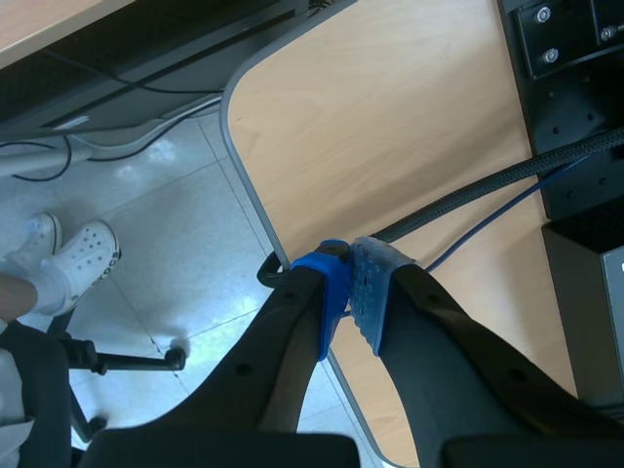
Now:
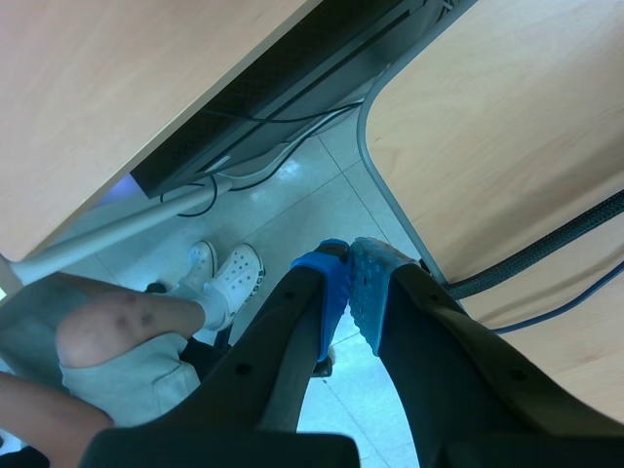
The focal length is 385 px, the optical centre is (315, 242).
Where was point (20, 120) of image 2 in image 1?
out of view
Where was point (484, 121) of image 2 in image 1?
[337, 121]
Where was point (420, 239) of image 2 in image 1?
[271, 223]
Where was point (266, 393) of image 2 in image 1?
on the gripper
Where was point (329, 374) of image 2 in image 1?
[181, 368]
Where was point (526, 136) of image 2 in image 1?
[371, 142]
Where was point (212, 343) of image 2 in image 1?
[44, 329]
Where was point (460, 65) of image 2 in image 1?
[322, 65]
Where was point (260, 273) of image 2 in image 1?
[115, 255]
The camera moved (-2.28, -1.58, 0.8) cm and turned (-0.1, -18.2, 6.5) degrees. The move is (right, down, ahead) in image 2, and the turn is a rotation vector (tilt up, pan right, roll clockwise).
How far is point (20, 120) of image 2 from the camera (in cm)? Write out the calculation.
Same point in image 1: out of view, so can't triangulate
Depth ≈ 39.1 cm
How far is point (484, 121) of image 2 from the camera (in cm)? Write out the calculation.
Same point in image 1: (337, 121)
Lens distortion: small
Corrected for the turn = (337, 121) rotated by (0.1, 18.2, -6.5) degrees = (451, 103)
Parallax in x = 451 - 484 = -33 px
Pixels from centre = 451 - 315 = 136 px
Depth = (focal length * move right - pixels from centre * move ahead) / parallax = (385 * (-2.28) - 136 * 0.8) / (-33) = (-877.8 - 108.8) / (-33) = -986.6 / (-33) = 29.9 cm
